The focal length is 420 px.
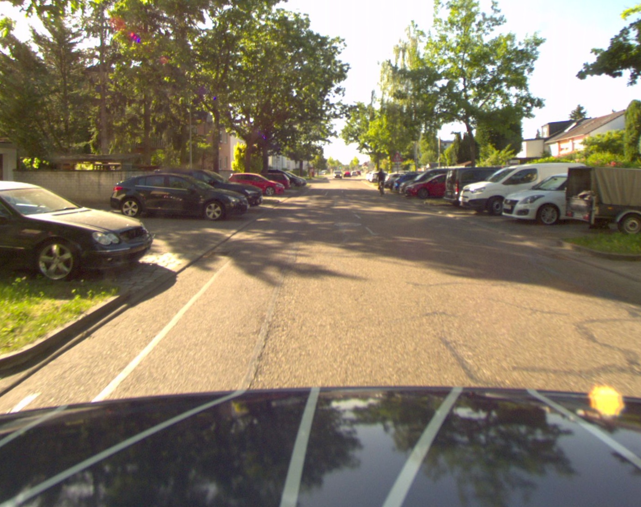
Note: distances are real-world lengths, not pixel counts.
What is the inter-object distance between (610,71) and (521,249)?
423 cm

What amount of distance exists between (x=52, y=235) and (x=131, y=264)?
1.19m

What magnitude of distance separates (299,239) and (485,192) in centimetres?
773

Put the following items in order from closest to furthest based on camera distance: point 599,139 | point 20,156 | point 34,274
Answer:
point 34,274 → point 20,156 → point 599,139

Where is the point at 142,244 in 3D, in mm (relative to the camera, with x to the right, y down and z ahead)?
(-2953, -178, 7040)

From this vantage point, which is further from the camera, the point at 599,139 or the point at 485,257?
the point at 599,139

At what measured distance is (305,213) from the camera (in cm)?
1694

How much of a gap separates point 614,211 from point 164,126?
20.4m

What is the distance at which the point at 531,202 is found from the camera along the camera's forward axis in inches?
479

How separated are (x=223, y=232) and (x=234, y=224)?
5.79ft

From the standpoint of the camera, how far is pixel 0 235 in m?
5.99

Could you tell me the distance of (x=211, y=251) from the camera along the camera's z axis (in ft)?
30.6

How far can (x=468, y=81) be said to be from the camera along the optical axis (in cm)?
1771

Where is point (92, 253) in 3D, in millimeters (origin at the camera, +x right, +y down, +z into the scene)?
(-3192, -25, 5958)

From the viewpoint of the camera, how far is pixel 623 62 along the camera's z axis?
792cm

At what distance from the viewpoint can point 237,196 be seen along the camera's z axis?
14.0 meters

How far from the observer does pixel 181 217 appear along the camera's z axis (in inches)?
584

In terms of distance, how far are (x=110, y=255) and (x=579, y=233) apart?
1111 centimetres

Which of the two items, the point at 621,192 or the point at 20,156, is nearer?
the point at 621,192

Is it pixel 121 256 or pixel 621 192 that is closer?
pixel 121 256

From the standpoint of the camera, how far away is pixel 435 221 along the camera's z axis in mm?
13915

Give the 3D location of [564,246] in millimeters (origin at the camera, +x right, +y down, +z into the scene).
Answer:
(5122, -189, 8974)

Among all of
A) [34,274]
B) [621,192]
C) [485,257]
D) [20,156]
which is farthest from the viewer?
[20,156]
